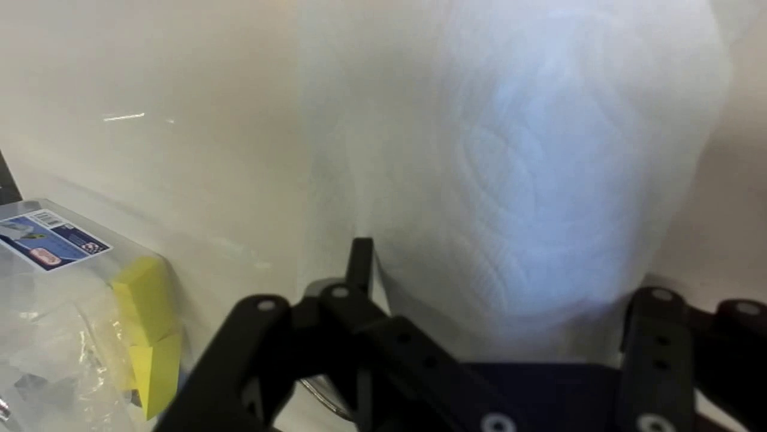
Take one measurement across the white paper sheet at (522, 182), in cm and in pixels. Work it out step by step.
Real size ≈ 14.5 cm
Endpoints: (314, 182), (691, 182)
Size in pixels = 691 - 314 = 377 px
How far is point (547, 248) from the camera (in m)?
0.14
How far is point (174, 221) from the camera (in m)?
0.29
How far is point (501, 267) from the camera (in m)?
0.14
